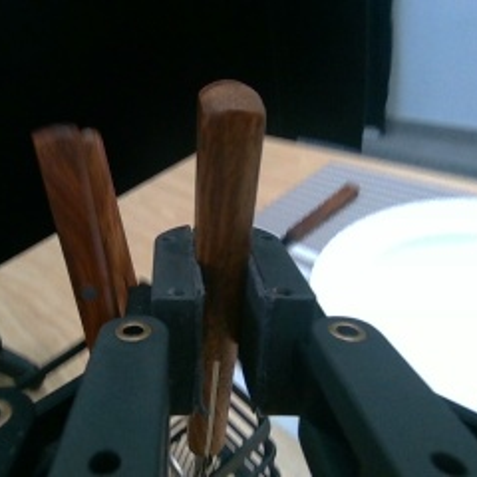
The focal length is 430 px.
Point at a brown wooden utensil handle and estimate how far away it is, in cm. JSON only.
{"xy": [70, 148], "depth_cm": 15.4}
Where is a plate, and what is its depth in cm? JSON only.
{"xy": [462, 273], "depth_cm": 31.9}
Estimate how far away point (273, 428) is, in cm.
26.4
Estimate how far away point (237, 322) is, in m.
0.09
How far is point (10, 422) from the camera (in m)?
0.06
